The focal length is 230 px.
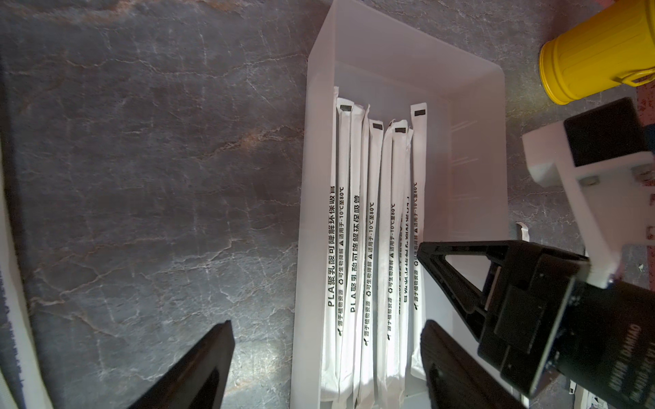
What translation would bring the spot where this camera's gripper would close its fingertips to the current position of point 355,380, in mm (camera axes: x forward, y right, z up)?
(92, 25, -86)

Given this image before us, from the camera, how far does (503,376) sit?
11.8 cm

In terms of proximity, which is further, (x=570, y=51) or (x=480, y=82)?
(x=570, y=51)

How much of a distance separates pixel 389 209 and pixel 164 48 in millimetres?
208

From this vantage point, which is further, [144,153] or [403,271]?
[403,271]

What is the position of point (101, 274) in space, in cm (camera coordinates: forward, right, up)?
(14.1, -13.8, -4.2)

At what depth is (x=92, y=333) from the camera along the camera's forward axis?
0.452 ft

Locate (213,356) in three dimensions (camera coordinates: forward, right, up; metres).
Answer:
(0.080, -0.039, -0.050)

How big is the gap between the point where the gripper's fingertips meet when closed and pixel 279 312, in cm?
9.5

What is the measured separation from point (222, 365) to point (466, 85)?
11.32 inches

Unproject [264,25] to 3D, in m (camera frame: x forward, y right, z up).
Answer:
(0.190, -0.050, 0.137)

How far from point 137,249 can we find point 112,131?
0.242ft

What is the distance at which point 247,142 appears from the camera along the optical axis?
0.179 meters

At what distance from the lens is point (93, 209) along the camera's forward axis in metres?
0.142

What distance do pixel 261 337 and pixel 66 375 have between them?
0.361 feet

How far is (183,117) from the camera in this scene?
164mm

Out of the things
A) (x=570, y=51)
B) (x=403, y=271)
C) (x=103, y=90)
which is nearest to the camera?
(x=103, y=90)

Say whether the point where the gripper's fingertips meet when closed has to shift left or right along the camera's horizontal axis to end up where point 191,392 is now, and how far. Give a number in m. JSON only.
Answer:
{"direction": "left", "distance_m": 0.040}

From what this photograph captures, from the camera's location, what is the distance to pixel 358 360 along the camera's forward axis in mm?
189

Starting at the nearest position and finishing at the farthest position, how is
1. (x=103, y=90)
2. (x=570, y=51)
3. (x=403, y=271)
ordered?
(x=103, y=90) → (x=403, y=271) → (x=570, y=51)

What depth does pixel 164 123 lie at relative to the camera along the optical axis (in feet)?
0.523

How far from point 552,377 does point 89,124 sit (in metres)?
0.305

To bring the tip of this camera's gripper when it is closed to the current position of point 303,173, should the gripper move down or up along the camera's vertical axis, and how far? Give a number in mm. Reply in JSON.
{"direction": "up", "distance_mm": 73}

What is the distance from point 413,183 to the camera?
0.232 m

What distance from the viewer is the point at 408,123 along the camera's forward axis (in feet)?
0.774

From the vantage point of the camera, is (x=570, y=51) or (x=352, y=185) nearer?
(x=352, y=185)

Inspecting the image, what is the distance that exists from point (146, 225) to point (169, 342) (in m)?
0.074
